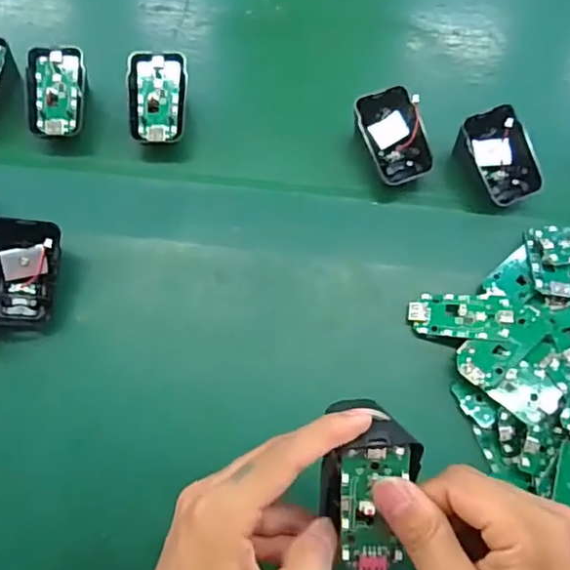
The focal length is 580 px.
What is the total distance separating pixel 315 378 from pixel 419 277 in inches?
3.95

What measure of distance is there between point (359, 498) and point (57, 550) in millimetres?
199

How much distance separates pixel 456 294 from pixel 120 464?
247mm

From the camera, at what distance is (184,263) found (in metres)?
0.413

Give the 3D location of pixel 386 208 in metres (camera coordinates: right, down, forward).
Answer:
(0.075, -0.057, 0.435)

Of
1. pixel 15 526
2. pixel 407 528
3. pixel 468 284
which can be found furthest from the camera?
pixel 468 284

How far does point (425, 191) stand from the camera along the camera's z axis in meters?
0.459

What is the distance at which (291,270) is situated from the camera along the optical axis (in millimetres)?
411

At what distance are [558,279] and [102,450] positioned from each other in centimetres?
32.0

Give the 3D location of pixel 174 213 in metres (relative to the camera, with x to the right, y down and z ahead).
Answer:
(-0.084, -0.054, 0.437)

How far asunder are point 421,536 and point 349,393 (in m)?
0.150

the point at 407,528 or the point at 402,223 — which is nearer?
the point at 407,528

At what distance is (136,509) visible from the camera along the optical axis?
1.165ft

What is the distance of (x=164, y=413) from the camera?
0.378 meters

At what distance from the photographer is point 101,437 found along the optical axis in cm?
37.1

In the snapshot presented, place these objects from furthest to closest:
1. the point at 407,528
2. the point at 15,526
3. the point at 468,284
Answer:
1. the point at 468,284
2. the point at 15,526
3. the point at 407,528

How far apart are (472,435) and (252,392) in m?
0.146

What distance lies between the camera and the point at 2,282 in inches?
15.11

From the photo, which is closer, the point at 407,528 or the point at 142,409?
the point at 407,528

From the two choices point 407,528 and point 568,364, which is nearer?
point 407,528

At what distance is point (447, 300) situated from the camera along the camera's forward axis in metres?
0.398

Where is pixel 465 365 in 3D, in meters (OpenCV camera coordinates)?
(0.116, 0.052, 0.377)

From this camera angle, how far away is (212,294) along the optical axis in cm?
40.5
